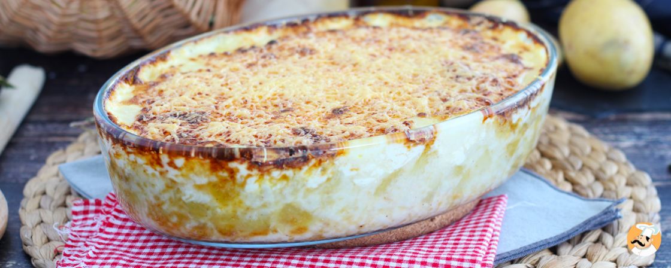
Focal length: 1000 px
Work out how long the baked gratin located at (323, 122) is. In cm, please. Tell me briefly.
It measures roughly 27.7 centimeters.
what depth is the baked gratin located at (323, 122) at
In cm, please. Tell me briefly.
Around 61.7 centimeters.
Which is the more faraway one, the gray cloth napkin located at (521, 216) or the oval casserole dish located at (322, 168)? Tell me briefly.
The gray cloth napkin is farther.
